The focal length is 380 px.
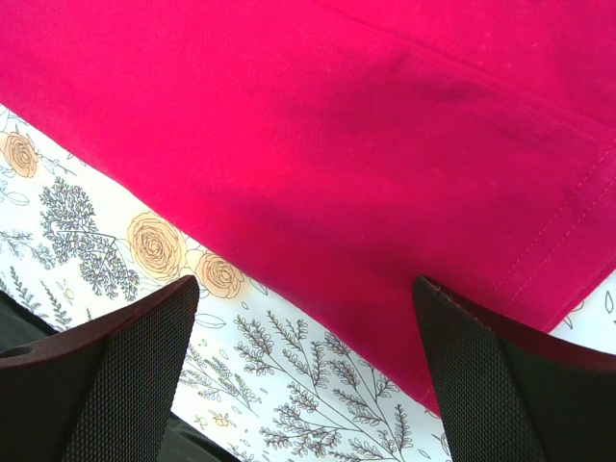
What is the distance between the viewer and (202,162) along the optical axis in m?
0.171

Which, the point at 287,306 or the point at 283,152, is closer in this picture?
the point at 283,152

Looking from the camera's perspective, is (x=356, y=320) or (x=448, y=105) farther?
(x=356, y=320)

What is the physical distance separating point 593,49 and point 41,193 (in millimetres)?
272

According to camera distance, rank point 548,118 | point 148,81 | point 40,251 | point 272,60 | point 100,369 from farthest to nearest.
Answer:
1. point 40,251
2. point 148,81
3. point 272,60
4. point 548,118
5. point 100,369

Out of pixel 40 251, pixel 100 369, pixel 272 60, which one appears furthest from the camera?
pixel 40 251

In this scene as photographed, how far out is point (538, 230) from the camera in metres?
0.129

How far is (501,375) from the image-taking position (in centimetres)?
8.1

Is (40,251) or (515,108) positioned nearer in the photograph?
(515,108)

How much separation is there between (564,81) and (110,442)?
157mm

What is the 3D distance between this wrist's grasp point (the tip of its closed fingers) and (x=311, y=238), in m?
0.022

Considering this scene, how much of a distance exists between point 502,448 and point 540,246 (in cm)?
7.5

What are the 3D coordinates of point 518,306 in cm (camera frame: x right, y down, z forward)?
(7.7, 2.6, 13.8)

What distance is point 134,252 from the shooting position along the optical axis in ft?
0.691

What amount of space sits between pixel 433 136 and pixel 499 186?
0.028 metres

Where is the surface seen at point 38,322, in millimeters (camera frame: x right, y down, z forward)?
(-195, 63, 270)

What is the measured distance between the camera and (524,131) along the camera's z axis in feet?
0.401

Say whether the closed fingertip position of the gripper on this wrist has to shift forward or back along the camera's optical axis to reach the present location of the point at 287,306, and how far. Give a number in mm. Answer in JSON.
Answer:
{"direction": "forward", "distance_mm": 32}

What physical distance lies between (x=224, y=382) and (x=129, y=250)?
9.2 centimetres

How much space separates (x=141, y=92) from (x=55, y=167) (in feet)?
0.272

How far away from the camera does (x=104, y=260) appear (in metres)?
0.222

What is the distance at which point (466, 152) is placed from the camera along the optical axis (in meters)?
0.131

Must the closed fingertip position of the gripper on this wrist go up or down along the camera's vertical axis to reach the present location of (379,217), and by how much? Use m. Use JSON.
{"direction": "up", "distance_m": 0.026}

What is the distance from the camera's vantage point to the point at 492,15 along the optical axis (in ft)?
0.380

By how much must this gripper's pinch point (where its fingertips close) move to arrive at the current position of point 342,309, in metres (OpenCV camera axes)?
(0.016, 0.013, 0.016)

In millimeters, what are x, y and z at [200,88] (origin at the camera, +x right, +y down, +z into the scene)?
(-46, -63, 162)

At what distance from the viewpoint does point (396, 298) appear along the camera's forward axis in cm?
15.5
